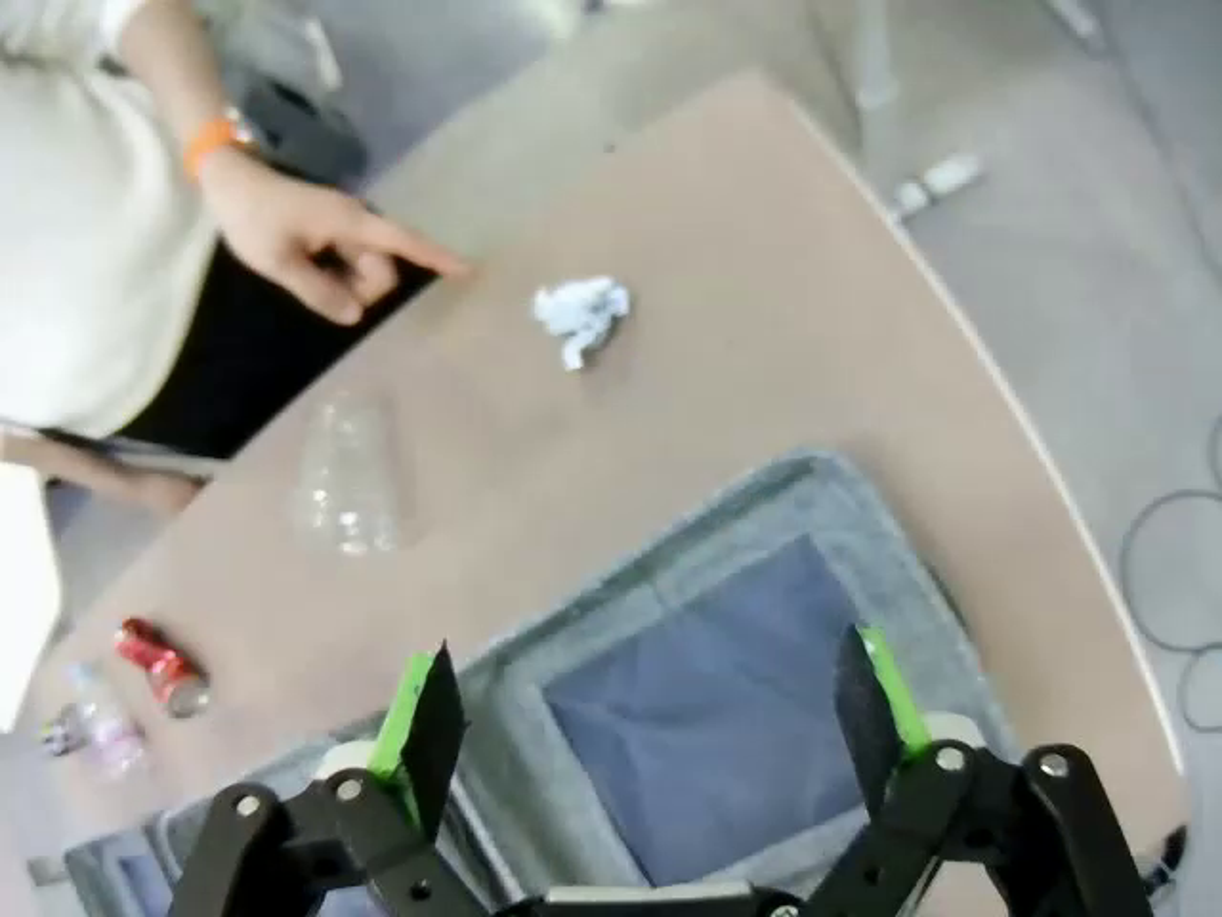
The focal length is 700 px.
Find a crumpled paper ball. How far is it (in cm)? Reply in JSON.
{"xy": [581, 319], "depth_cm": 44.6}
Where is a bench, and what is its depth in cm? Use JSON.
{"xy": [766, 268], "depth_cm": 43.0}
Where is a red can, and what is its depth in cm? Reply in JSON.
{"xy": [155, 663], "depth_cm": 57.3}
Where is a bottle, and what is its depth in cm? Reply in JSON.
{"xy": [88, 730], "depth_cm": 60.9}
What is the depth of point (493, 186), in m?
1.548
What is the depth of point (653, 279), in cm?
45.9
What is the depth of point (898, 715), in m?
0.106
